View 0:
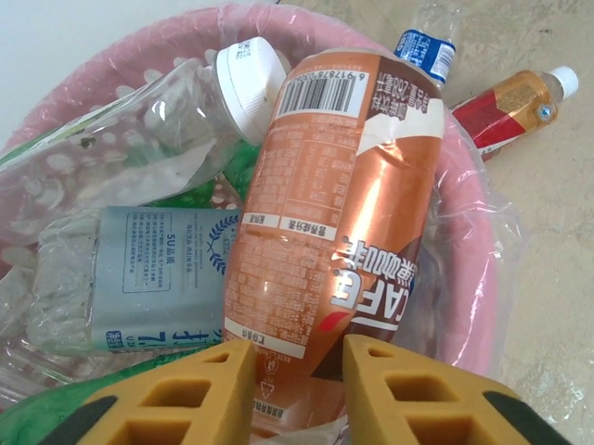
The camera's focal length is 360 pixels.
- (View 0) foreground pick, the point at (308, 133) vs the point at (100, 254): The point at (308, 133)
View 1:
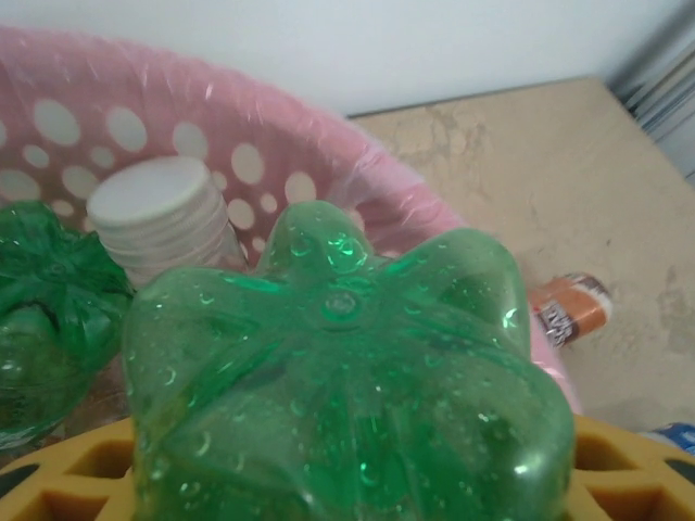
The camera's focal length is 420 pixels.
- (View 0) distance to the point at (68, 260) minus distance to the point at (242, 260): 29mm
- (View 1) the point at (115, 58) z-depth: 133mm
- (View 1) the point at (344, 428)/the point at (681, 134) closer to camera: The point at (344, 428)
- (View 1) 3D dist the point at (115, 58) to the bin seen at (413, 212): 106mm
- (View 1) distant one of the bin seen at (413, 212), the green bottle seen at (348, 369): The bin
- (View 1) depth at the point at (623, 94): 704mm
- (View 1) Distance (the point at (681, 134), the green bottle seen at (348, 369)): 822mm
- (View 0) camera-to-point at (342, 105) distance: 96mm
